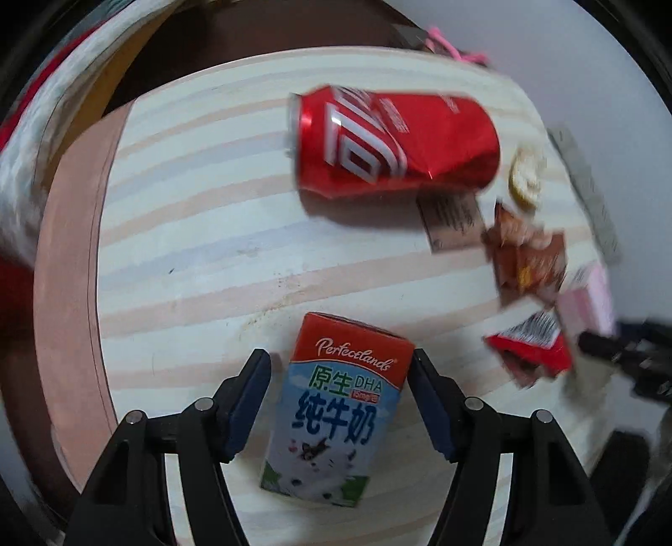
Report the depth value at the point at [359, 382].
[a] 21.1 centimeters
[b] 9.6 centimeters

[b]

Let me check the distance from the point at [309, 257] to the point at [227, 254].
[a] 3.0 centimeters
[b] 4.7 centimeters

[b]

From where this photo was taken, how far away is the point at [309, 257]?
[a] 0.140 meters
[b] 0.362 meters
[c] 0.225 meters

[a]

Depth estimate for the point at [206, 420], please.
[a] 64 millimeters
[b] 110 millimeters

[a]

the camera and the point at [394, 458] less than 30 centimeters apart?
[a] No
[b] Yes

[b]

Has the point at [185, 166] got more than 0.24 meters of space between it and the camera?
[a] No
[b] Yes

[a]

